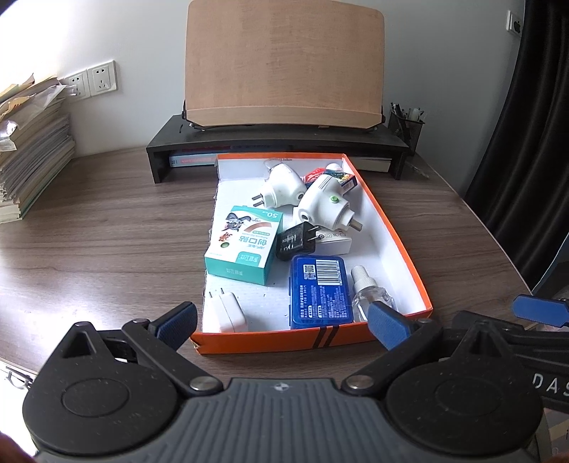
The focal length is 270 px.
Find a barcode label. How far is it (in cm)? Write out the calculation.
Pixel: (328, 273)
Endpoints: (316, 272), (340, 272)
Apparent size = 340 − 316 = 24 px
Physical size ≈ 2.6 cm
Depth = focal length × physical size ÷ apparent size = 270 × 2.6 ÷ 24 = 29.2 cm
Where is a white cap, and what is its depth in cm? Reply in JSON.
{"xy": [362, 279], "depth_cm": 27.7}
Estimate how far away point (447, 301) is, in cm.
28.8
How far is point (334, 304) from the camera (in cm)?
24.2
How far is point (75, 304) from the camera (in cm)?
25.3
